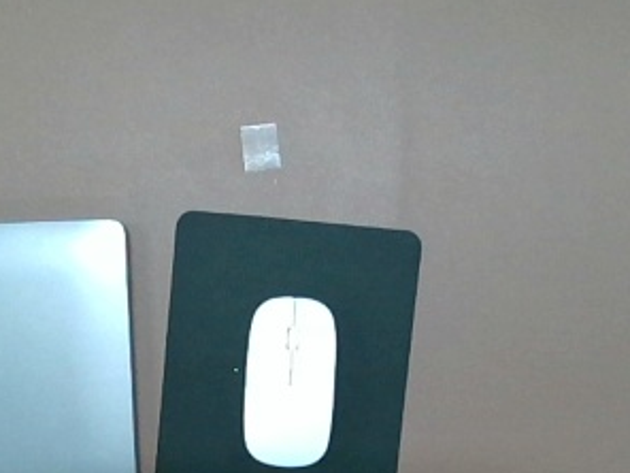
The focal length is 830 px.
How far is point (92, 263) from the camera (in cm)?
54.3
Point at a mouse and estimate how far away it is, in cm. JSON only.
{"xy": [290, 350], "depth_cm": 55.2}
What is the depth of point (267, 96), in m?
0.540
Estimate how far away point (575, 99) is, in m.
0.536
